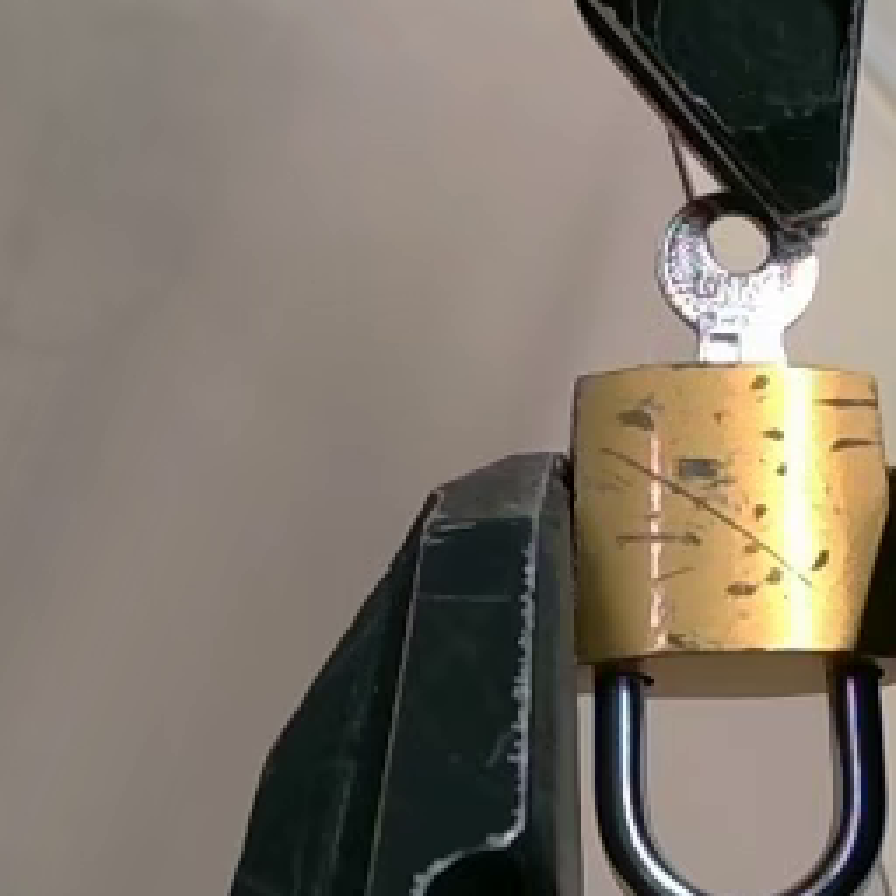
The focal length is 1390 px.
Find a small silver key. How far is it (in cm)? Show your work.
Location: (722, 271)
Opposite edges: (663, 256), (799, 313)
Apparent size = √((799 - 663)² + (313 - 256)²) = 147 px
True size ≈ 1.2 cm
Distance = focal length × true size / apparent size = 1390 × 1.2 / 147 = 11.3 cm
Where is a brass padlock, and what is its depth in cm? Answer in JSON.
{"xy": [733, 512], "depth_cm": 9.5}
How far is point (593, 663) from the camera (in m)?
0.098
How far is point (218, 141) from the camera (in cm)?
28.1
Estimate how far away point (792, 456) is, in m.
0.096
